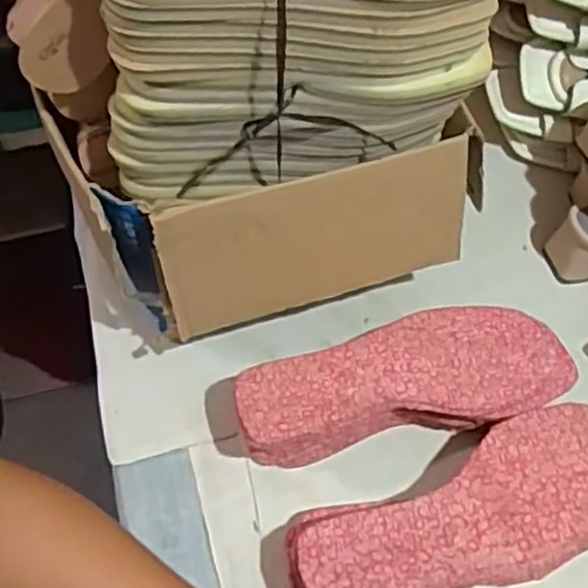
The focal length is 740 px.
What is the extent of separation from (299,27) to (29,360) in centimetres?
116.3

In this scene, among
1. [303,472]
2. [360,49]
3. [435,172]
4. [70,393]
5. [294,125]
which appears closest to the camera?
[360,49]

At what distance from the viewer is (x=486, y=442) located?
21.24 inches

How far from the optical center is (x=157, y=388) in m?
0.600

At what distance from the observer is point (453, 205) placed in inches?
21.77

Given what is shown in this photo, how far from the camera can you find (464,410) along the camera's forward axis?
552mm

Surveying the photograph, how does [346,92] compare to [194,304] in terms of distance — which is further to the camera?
[194,304]

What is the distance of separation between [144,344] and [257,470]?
0.136 metres

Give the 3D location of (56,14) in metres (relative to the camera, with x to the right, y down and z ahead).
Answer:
(-0.145, -0.170, 0.439)

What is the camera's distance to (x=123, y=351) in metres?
0.616

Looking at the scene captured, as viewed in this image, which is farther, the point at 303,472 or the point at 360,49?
the point at 303,472

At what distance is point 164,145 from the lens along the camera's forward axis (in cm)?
48.3

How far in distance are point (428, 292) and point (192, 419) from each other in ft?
0.756

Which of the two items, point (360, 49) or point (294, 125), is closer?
point (360, 49)

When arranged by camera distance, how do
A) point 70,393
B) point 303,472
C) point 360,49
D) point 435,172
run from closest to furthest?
point 360,49, point 435,172, point 303,472, point 70,393

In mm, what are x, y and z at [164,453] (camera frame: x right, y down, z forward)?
(-96, 116, 578)

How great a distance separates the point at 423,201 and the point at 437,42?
0.140 metres

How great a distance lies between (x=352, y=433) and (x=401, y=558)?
0.112 metres

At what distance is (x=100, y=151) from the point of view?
21.17 inches

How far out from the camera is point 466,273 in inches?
25.71

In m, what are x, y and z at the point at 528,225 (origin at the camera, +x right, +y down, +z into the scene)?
(0.229, -0.068, 0.712)

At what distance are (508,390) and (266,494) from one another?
0.194m

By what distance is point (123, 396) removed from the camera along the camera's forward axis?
59.6 centimetres
